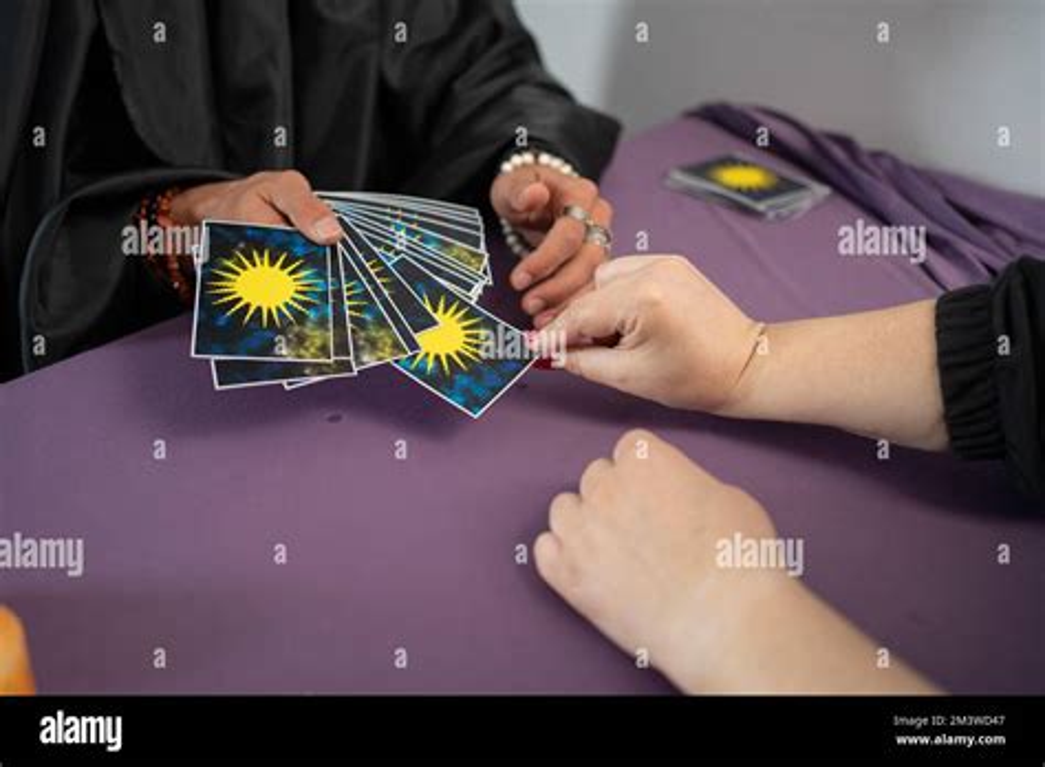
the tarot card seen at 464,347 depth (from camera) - 94 cm.
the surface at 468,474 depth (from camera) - 89 cm.
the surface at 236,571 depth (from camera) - 83 cm.
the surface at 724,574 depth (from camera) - 80 cm.
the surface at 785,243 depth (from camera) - 115 cm.
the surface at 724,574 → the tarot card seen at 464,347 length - 23 cm.
